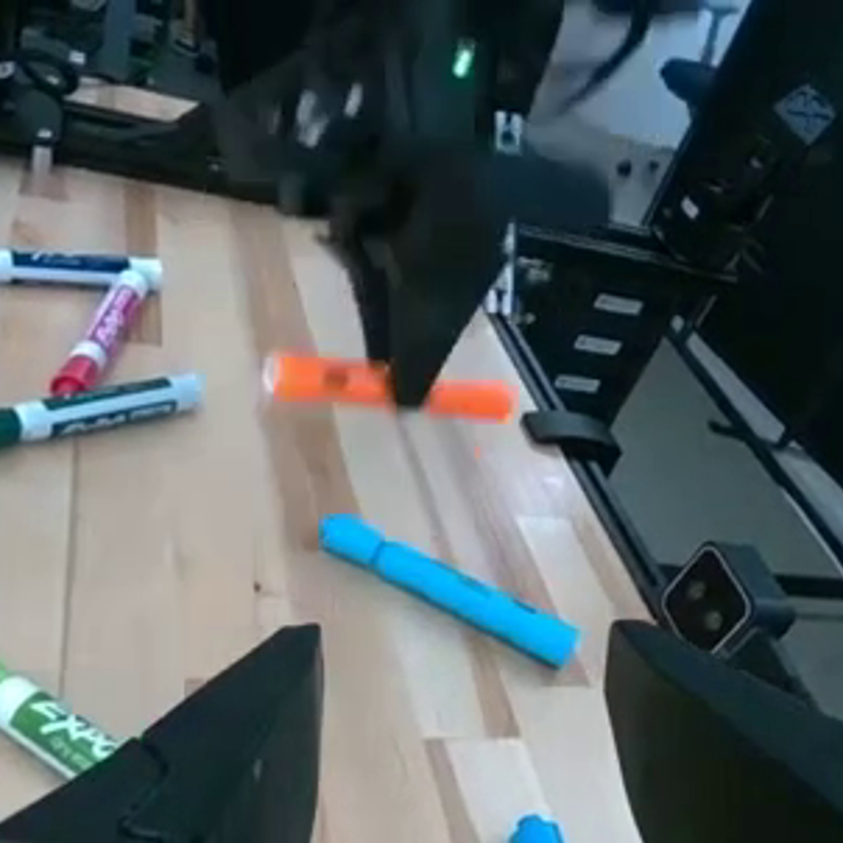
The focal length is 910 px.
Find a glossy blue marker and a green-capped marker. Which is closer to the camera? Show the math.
Glossy blue marker: pixel (475, 601), depth ≈ 39.3 cm
Green-capped marker: pixel (65, 741), depth ≈ 28.4 cm
Comparison: 28.4 < 39.3
Answer: green-capped marker
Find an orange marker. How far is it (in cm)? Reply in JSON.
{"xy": [302, 378], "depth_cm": 39.0}
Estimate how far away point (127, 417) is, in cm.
42.8
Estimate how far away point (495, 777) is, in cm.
34.7
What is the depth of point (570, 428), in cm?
54.6
